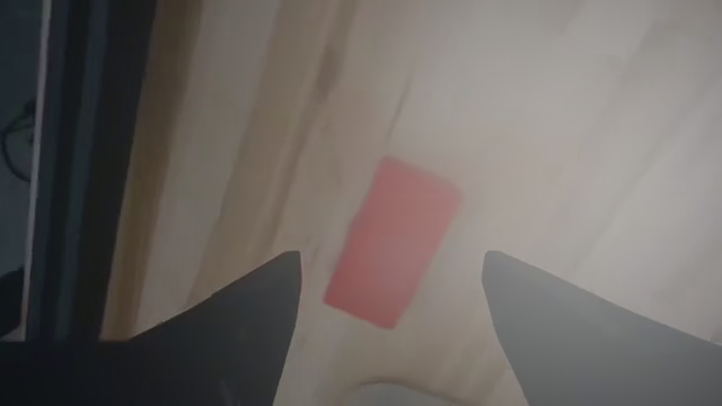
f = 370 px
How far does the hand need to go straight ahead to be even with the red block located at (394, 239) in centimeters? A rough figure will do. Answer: 2 cm
